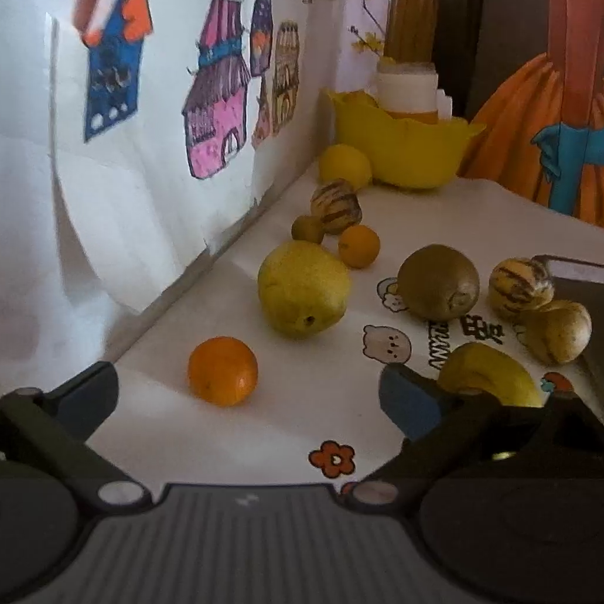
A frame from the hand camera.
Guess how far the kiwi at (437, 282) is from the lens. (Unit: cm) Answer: 26.2 cm
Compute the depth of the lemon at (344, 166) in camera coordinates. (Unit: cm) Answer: 47.6 cm
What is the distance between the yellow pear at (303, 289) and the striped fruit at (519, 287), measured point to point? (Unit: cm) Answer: 17.0 cm
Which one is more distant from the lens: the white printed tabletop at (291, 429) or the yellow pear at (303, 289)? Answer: the yellow pear
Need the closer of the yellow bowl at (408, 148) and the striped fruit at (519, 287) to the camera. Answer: the striped fruit
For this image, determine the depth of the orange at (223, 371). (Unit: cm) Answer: 19.5 cm
